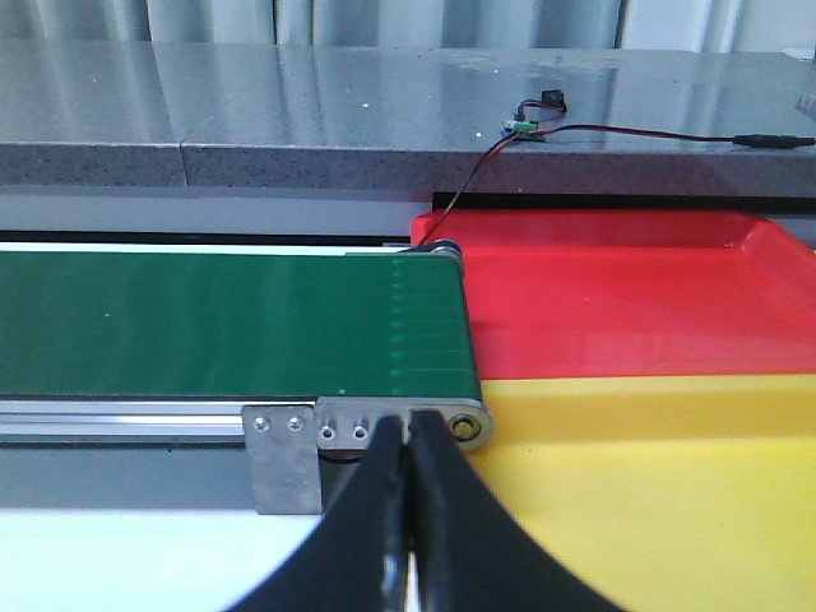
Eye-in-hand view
(1) From the wrist camera view, how far is the yellow tray at (667,487) from the fingertips?
A: 498 mm
B: 139 mm
C: 263 mm
Solution: C
(2) is the red tray at (579,292) more right than the gripper fingers
A: No
B: Yes
Solution: B
(3) Robot, how far forward along the tool axis is the red tray at (579,292) from your fingertips?
A: 977 mm
B: 390 mm
C: 617 mm
D: 1545 mm
Solution: B
